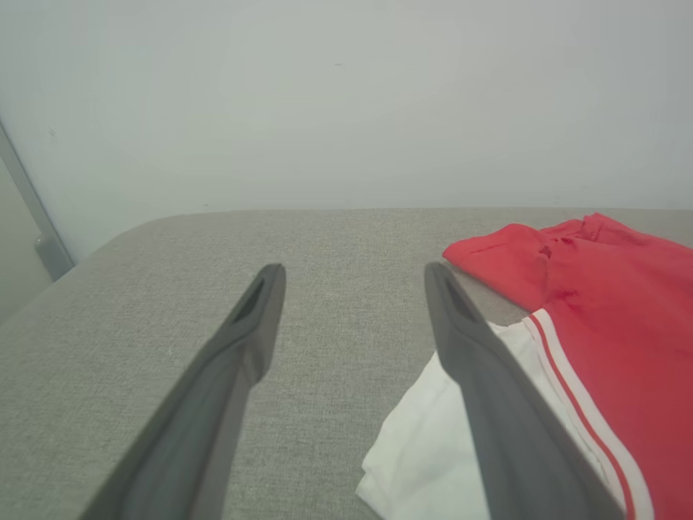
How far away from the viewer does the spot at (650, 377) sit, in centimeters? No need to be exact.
20 cm
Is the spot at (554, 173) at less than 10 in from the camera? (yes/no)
no
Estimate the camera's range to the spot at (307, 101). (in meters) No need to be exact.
0.55 m
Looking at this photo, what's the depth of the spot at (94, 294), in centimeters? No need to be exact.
34 cm
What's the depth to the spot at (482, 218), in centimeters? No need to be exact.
41 cm
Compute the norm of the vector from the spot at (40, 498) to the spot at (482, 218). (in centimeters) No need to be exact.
43 cm
